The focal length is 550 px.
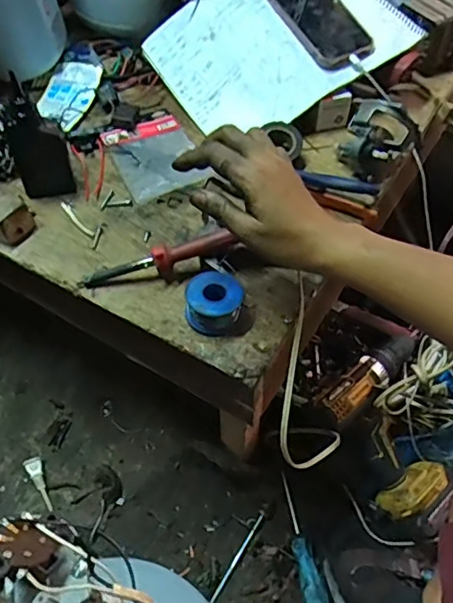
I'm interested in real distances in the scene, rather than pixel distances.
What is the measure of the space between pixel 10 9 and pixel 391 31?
1.564ft

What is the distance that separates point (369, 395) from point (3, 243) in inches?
18.00

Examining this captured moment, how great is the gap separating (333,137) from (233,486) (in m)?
0.48

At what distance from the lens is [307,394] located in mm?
777

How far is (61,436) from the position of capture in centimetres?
82.6

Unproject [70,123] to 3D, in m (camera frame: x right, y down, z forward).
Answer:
(-0.193, -0.221, 0.705)

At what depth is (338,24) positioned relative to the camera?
695 millimetres

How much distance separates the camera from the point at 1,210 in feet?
1.88

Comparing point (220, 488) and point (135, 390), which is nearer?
point (220, 488)

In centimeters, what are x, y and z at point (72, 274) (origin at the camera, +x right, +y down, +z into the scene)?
(-15.6, -2.7, 56.7)

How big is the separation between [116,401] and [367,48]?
603mm

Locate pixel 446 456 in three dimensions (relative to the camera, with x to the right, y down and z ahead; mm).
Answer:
(309, 218, 761)

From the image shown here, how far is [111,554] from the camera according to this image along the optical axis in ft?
2.30

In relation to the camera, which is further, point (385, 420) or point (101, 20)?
point (101, 20)

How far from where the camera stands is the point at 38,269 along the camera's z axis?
571 mm

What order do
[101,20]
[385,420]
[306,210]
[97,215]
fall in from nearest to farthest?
[306,210]
[97,215]
[385,420]
[101,20]

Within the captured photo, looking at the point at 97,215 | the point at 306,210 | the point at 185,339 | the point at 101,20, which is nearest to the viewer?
the point at 306,210

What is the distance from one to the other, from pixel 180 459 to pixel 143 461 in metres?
0.07

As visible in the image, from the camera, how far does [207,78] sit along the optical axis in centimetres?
73.2

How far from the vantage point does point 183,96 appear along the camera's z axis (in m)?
0.74

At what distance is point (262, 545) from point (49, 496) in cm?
29.9

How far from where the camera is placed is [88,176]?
662 mm

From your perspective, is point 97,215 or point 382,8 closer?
point 97,215
